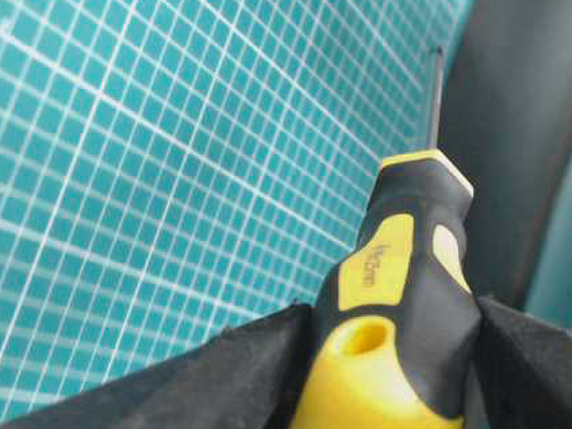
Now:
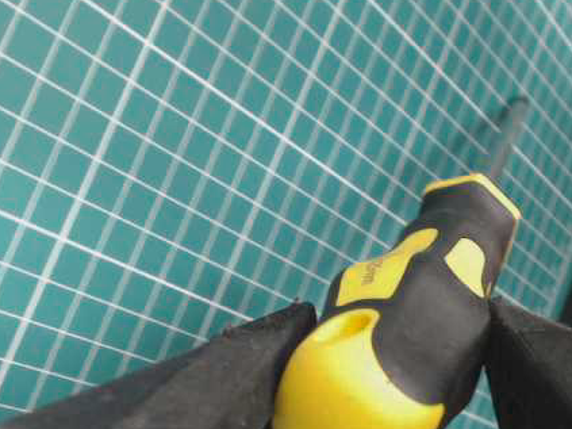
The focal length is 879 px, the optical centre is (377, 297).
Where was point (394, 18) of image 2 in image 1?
out of view
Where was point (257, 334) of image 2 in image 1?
on the gripper
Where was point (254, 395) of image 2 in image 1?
on the gripper
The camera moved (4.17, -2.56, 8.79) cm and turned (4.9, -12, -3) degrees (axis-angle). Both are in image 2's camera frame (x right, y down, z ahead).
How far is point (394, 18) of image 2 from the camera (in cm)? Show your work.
Same point in image 1: out of view, so can't triangulate
Depth by eye ≈ 24.1 cm
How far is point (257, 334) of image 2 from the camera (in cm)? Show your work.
Same point in image 1: it moves with the camera, so can't triangulate
Depth by eye ≈ 13.1 cm
